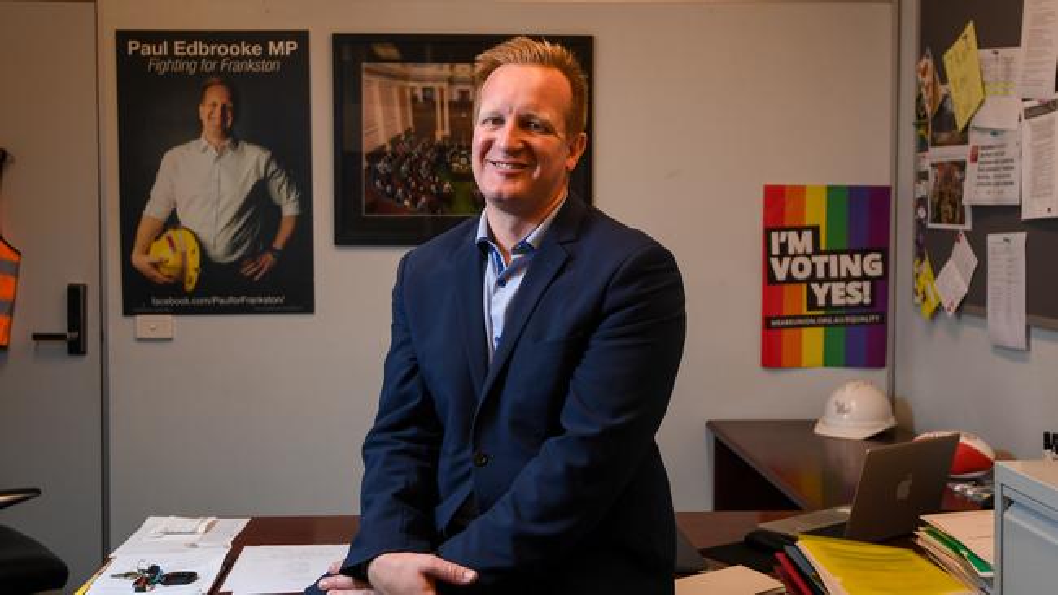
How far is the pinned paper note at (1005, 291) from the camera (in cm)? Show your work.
Opposite edges: (1006, 233), (1008, 349)
Real span ≈ 30.6 cm
Apparent span = √((1008 − 1006)² + (349 − 233)²) = 116 px
Focal length ≈ 1060 px
Depth = focal length × real span / apparent span = 1060 × 30.6 / 116 = 279.6 cm
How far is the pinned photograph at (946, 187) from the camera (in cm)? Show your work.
Opposite edges: (949, 146), (948, 229)
Real span ≈ 24.5 cm
Apparent span = √((949 − 948)² + (229 − 146)²) = 83 px
Depth = focal length × real span / apparent span = 1060 × 24.5 / 83 = 312.9 cm
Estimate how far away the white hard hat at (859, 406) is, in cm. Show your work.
Opposite edges: (815, 424), (896, 424)
Real span ≈ 25.7 cm
Apparent span = 896 − 815 = 81 px
Depth = focal length × real span / apparent span = 1060 × 25.7 / 81 = 336.3 cm
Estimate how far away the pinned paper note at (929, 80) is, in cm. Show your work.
Opposite edges: (928, 49), (931, 119)
Real span ≈ 22.0 cm
Apparent span = √((931 − 928)² + (119 − 49)²) = 70 px
Depth = focal length × real span / apparent span = 1060 × 22.0 / 70 = 333.1 cm
